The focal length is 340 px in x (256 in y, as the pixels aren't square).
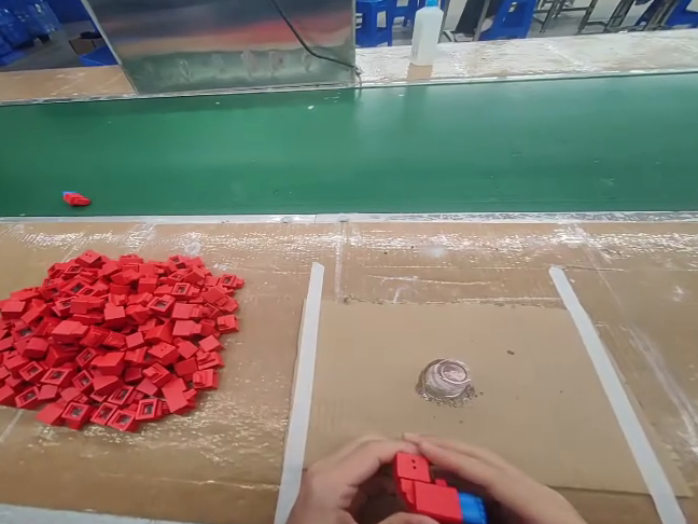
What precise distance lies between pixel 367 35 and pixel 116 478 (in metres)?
4.045

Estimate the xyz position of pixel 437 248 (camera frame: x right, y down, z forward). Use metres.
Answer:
(0.109, -0.024, 0.447)

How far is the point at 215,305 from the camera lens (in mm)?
366

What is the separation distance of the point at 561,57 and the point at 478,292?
3.377 ft

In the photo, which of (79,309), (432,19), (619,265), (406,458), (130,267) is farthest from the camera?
(432,19)

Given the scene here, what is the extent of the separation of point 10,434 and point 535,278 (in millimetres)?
568

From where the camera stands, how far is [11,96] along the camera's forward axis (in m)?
0.897

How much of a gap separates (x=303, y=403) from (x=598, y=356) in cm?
27.9

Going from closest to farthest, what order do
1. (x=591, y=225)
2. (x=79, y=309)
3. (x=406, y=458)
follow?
1. (x=406, y=458)
2. (x=79, y=309)
3. (x=591, y=225)

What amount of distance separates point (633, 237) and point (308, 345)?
43.8cm

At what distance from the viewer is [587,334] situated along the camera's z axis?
1.216 ft

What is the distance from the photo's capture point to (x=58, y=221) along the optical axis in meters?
0.509

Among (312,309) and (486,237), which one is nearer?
(312,309)

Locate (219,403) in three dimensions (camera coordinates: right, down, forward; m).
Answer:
(-0.121, 0.171, 0.321)

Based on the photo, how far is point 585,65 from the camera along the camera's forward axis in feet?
2.919

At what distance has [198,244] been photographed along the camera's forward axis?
0.456 meters

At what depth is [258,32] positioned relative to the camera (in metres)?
0.828

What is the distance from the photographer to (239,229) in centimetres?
47.6

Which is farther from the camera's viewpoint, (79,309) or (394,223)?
(394,223)

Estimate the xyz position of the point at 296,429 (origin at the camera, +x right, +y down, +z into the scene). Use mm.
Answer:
(-46, 187, 307)

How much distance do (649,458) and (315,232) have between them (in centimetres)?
40.6

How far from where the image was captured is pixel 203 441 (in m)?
0.300
